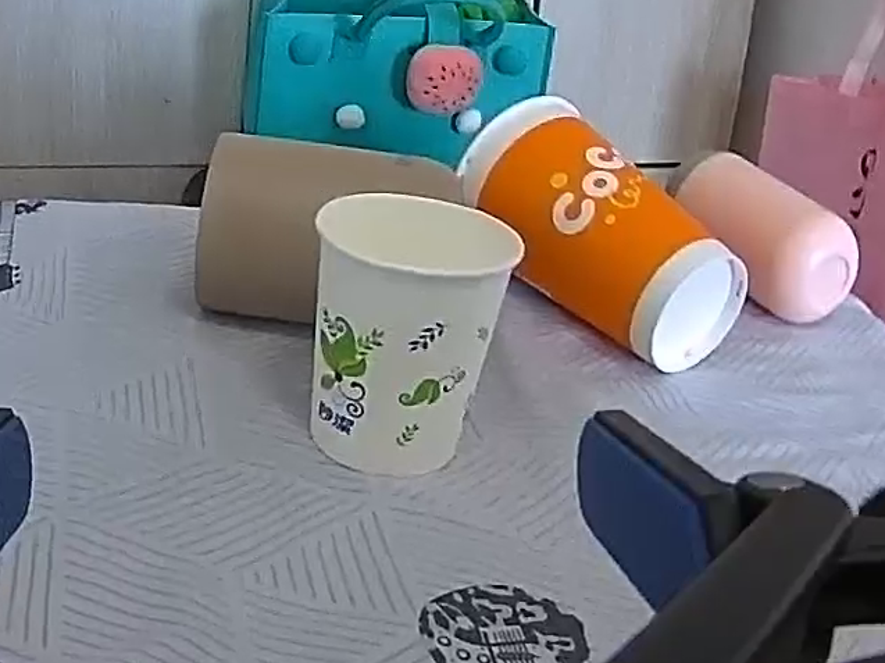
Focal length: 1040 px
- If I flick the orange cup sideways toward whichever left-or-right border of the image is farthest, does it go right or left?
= left
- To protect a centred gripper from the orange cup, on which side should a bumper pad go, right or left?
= right
